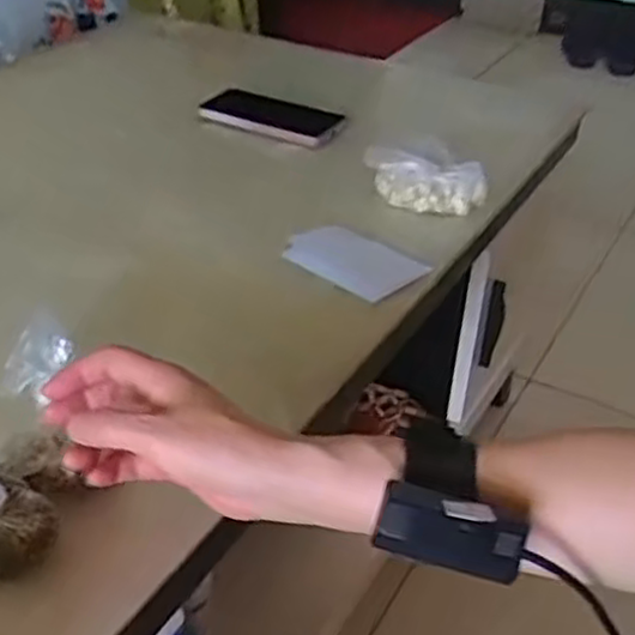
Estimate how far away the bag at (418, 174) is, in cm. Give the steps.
Edge pixels: (374, 178), (486, 178)
Physical size ≈ 11.7 cm
Size in pixels = 486 − 374 = 112 px
Focal length ≈ 840 px
Distance from the camera = focal length × physical size ÷ size in pixels = 840 × 11.7 ÷ 112 = 87.8 cm
